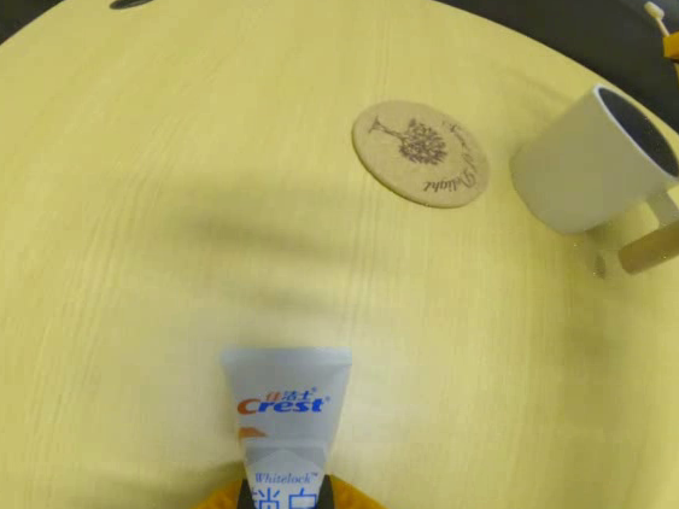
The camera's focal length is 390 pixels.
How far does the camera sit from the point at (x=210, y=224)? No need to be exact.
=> 8 inches.
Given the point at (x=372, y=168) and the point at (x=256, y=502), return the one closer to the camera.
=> The point at (x=256, y=502).
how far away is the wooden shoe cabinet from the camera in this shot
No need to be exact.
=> No wooden shoe cabinet in this image.
